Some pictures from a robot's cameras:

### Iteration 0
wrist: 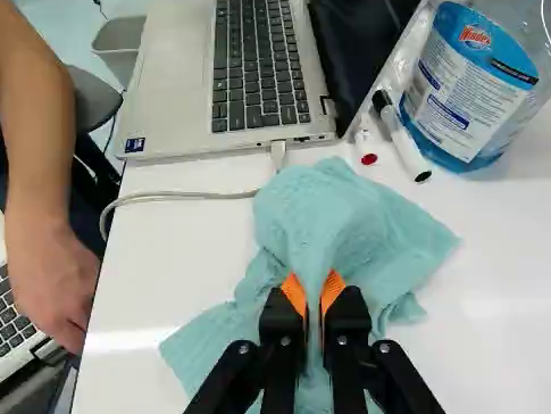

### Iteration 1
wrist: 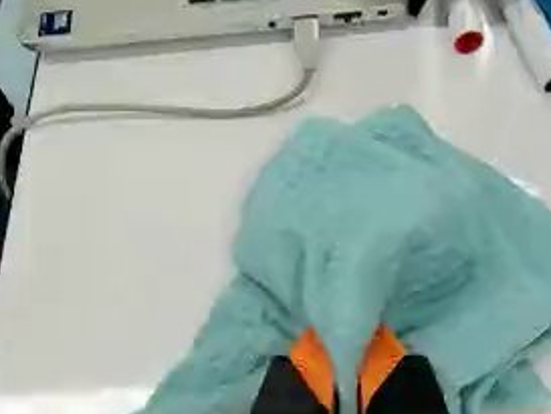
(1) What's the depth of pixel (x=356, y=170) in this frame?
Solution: 193 millimetres
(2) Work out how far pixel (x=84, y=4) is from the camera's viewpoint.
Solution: 311 millimetres
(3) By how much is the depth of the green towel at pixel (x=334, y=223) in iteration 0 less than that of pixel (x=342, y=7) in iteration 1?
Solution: 124 millimetres
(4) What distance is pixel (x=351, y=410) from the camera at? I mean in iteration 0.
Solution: 88 millimetres
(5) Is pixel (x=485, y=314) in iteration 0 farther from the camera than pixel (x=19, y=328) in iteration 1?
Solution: no
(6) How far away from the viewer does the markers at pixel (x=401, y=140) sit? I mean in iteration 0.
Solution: 264 millimetres
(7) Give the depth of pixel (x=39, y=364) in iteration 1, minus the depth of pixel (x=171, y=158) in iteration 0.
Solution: -76 millimetres
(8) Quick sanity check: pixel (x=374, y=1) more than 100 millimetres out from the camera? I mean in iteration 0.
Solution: yes
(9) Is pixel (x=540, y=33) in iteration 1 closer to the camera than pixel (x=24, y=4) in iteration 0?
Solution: yes
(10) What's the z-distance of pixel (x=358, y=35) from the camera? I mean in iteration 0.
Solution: 260 millimetres
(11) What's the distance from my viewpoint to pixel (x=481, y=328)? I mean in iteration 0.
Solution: 178 millimetres
